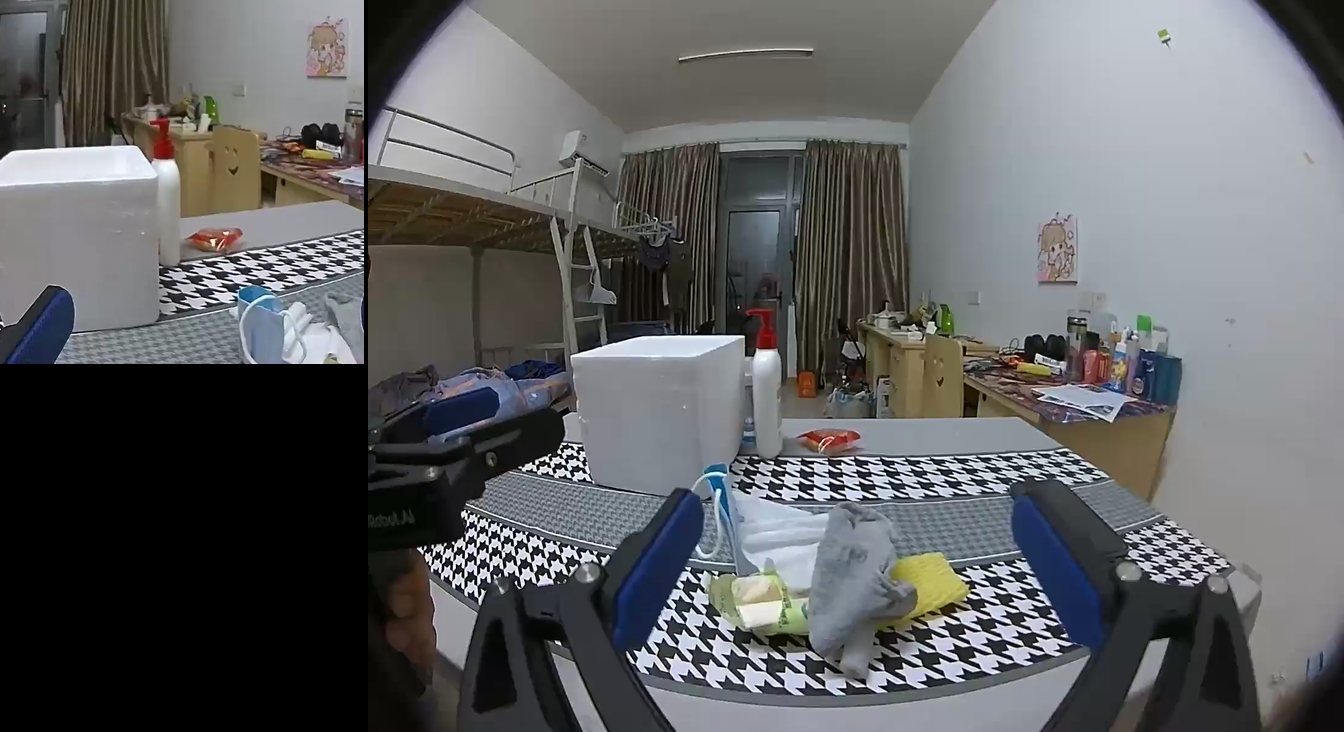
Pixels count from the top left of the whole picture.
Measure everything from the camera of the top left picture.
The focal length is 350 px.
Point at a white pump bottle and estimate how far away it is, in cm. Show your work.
Position in the image: (167, 204)
Opposite edges: (161, 118), (173, 265)
Apparent size = √((173 − 161)² + (265 − 118)²) = 147 px
True size ≈ 19.8 cm
Depth = focal length × true size ÷ apparent size = 350 × 19.8 ÷ 147 = 47.1 cm
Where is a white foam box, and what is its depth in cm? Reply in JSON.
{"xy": [69, 234], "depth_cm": 28.6}
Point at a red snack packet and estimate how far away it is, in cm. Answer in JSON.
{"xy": [214, 238], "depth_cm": 52.2}
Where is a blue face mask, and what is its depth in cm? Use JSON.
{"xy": [264, 335], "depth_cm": 23.8}
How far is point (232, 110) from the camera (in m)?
2.588
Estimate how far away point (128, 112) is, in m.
3.692
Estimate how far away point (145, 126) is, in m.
2.753
